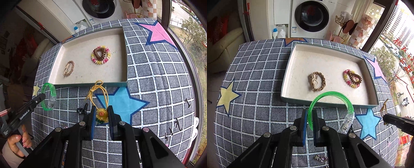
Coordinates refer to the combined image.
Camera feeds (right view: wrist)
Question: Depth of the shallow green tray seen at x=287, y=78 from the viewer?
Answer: The camera is 0.22 meters from the shallow green tray seen at x=287, y=78.

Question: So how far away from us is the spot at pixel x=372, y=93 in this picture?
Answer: Around 0.24 meters.

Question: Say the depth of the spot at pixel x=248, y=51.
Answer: 0.28 meters, roughly.

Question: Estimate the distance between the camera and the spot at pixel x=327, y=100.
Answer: 0.22 meters, roughly.

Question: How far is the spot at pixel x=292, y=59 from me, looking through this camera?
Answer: It's roughly 0.27 meters from the lens.

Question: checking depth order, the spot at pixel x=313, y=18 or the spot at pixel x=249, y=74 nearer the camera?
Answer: I'd say the spot at pixel x=249, y=74.

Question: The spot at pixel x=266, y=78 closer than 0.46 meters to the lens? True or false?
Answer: true

